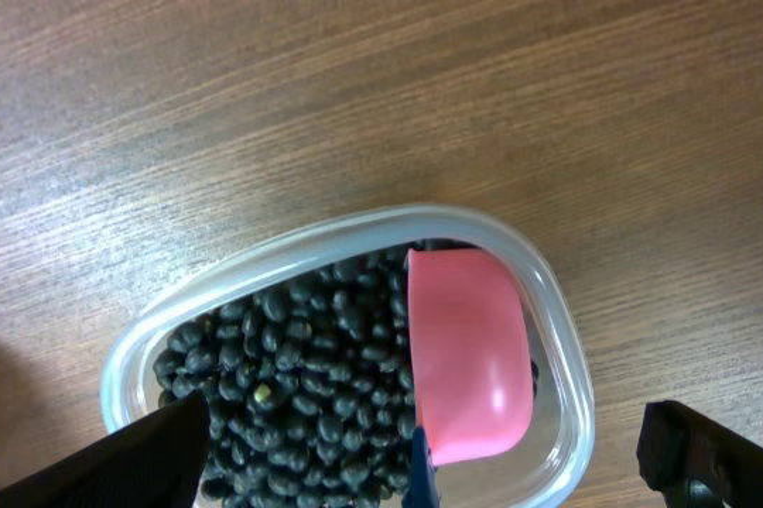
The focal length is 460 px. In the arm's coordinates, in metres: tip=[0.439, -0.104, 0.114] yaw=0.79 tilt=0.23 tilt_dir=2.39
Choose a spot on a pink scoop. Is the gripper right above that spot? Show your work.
Pink scoop: at (466, 319)
Going straight down, the gripper lands at: (433, 331)
Gap right in the image ≈ 0.011 m
Gap up in the image ≈ 0.003 m
Image right, in the arm's axes = (cos(yaw), sin(yaw)) = (cos(0.79), sin(0.79)) = (0.704, 0.710)
Image up, in the arm's axes = (-sin(yaw), cos(yaw)) = (-0.710, 0.704)
Move = gap right × image right + gap up × image up = 0.011 × (0.704, 0.710) + 0.003 × (-0.710, 0.704) = (0.006, 0.010) m
Goal = tip + move = (0.439, -0.104) + (0.006, 0.010) = (0.445, -0.094) m
Distance to move = √(0.006² + 0.010²) = 0.012 m
Lined up (within 0.02 m)? 0.012 < 0.02, so yes
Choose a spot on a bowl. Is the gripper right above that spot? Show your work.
Bowl: at (529, 477)
Going straight down, the gripper lands at: (433, 331)
Gap right in the image ≈ 0.034 m
Gap up in the image ≈ -0.057 m
Image right, in the arm's axes = (cos(yaw), sin(yaw)) = (cos(0.79), sin(0.79)) = (0.704, 0.710)
Image up, in the arm's axes = (-sin(yaw), cos(yaw)) = (-0.710, 0.704)
Move = gap right × image right + gap up × image up = 0.034 × (0.704, 0.710) + (-0.057) × (-0.710, 0.704) = (0.064, -0.016) m
Goal = tip + move = (0.439, -0.104) + (0.064, -0.016) = (0.503, -0.120) m
Distance to move = √(0.064² + (-0.016)²) = 0.066 m
Lined up (within 0.02 m)? 0.066 ≥ 0.02, so no
